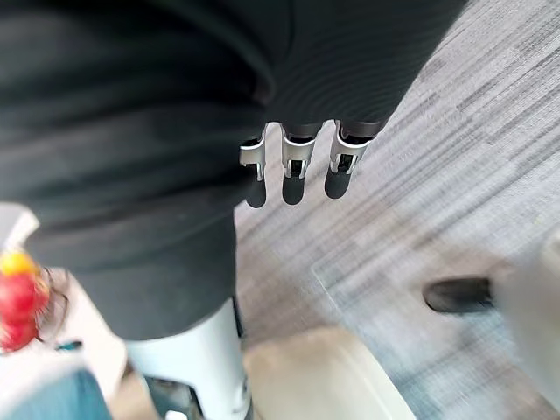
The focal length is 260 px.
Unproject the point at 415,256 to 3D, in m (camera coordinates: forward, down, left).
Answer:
(0.547, 0.074, -0.295)

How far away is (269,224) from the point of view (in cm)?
71.3

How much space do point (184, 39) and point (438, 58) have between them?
2.471ft

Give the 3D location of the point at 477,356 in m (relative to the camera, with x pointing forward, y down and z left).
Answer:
(0.477, 0.245, -0.372)

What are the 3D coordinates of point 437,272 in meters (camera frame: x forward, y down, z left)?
(0.526, 0.102, -0.328)

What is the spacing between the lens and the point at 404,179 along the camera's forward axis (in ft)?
1.899

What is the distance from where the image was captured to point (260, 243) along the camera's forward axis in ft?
2.343

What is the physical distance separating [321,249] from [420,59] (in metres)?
0.586

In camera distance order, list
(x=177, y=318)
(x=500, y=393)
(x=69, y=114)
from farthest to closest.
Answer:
(x=500, y=393)
(x=177, y=318)
(x=69, y=114)

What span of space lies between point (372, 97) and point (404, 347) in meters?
0.588

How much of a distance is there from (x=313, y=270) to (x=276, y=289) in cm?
10.8

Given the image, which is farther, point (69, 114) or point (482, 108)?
point (482, 108)

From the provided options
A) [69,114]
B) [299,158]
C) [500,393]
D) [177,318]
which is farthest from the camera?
[500,393]

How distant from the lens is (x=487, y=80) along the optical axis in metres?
0.542

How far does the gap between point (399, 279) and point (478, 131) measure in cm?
34.0

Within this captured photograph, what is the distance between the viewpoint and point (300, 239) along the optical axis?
2.175ft

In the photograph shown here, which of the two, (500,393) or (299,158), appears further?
(500,393)

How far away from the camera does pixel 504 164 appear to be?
510 millimetres

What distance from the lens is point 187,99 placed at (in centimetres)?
4.6

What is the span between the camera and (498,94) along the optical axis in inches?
20.90

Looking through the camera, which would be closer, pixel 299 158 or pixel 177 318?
pixel 177 318

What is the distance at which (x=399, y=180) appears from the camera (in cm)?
58.3

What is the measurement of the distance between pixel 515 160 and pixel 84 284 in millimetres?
687
